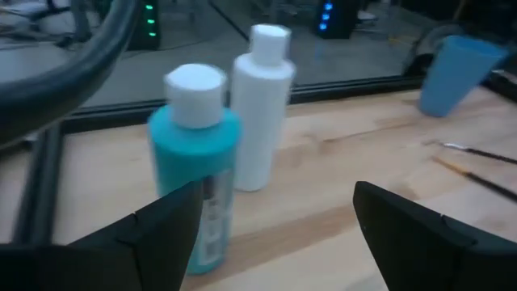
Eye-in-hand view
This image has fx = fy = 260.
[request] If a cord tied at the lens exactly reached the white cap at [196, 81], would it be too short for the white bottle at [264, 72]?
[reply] yes
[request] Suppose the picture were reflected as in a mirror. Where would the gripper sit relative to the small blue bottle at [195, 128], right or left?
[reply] left
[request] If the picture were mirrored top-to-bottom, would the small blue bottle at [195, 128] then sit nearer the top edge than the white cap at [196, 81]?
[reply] yes
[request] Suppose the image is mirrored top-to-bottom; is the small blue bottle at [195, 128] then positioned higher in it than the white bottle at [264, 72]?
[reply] yes
